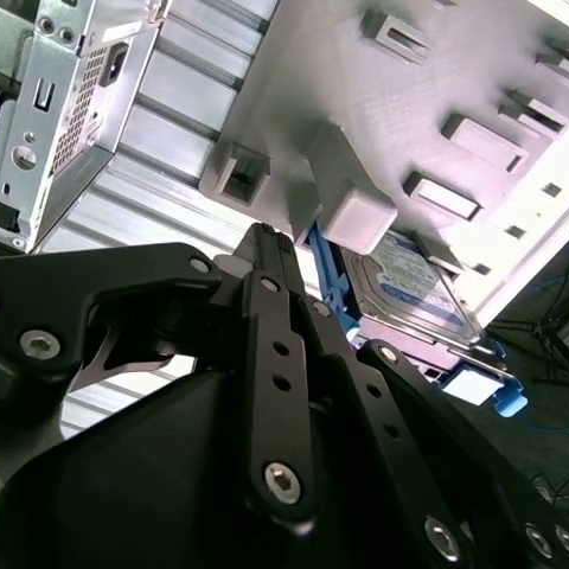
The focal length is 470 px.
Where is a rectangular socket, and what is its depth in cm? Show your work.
Pixel: (462, 130)
Endpoints: (448, 122), (521, 164)
Apparent size = sqrt((521 - 448)^2 + (164 - 122)^2) = 84 px
Real size ≈ 6.2 cm
Depth = focal length * real size / apparent size = 470 * 6.2 / 84 = 34.7 cm
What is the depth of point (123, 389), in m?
0.49
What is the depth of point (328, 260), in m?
0.29
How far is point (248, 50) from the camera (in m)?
0.32
